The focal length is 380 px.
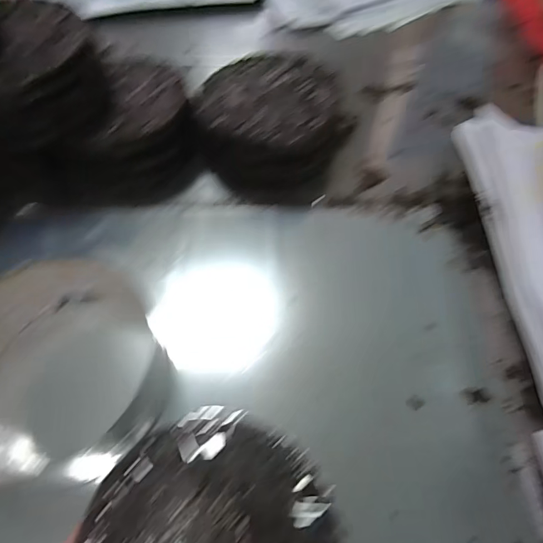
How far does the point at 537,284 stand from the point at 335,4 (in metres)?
0.720

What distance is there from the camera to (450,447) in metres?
0.394

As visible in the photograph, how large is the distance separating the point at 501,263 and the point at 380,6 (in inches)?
25.23

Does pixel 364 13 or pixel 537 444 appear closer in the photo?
pixel 537 444

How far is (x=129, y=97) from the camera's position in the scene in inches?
20.96

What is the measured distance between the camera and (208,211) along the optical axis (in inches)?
21.37

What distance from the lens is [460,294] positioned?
470 mm

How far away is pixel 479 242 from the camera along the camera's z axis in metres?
0.508

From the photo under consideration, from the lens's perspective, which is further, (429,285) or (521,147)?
(521,147)

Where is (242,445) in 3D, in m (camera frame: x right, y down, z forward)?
(-0.022, 0.131, 0.290)

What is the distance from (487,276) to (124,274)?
1.485 ft

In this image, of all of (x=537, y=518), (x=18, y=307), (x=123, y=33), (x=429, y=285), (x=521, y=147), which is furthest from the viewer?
(x=123, y=33)

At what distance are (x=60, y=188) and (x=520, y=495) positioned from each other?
64.5 cm

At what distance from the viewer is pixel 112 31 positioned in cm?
72.0

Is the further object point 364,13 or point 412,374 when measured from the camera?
point 364,13

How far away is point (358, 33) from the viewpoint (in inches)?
31.02

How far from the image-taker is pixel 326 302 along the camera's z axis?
0.495 m

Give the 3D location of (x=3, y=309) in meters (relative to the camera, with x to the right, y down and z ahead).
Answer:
(-0.289, 0.041, 0.414)

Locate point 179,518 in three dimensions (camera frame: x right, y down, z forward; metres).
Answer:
(-0.063, 0.170, 0.264)

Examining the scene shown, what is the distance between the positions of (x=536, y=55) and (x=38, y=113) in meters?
0.876

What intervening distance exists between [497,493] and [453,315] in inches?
7.21

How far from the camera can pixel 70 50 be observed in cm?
44.3

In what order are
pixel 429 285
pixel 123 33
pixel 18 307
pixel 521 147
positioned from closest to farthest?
pixel 18 307, pixel 429 285, pixel 521 147, pixel 123 33
